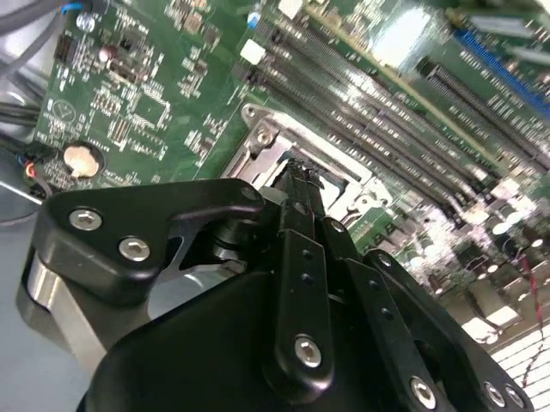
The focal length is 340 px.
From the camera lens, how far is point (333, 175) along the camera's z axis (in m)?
0.19

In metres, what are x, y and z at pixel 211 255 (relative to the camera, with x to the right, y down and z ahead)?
(-0.019, 0.016, 0.107)

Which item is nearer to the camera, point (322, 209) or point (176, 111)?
point (322, 209)

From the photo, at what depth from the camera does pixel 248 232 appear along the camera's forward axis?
0.11 metres

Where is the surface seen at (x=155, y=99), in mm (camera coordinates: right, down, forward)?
(-61, -55, 178)

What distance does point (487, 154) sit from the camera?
0.602ft

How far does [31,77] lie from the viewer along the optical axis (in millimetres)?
190

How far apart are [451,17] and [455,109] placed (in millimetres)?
44

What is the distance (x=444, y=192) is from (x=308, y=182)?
9.5cm

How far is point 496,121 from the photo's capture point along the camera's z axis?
165 millimetres

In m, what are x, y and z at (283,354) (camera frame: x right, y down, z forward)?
(0.002, 0.027, 0.060)

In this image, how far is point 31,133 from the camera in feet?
0.68

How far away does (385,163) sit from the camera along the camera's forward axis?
7.41 inches

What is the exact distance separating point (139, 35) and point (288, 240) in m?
0.13

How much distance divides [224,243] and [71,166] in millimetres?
139

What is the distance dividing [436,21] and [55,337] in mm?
183

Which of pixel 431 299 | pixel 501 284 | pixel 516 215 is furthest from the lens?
pixel 501 284

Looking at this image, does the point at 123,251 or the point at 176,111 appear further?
the point at 176,111

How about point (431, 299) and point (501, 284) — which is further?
point (501, 284)

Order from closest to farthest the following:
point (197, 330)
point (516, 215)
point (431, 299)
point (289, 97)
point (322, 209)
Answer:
point (197, 330), point (431, 299), point (322, 209), point (289, 97), point (516, 215)

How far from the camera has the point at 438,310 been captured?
0.10 metres

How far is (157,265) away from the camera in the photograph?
0.230 ft
